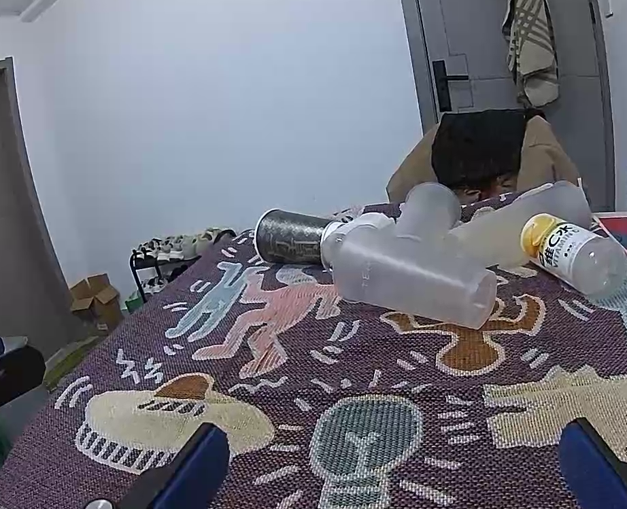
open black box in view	0
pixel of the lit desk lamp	lit desk lamp not visible
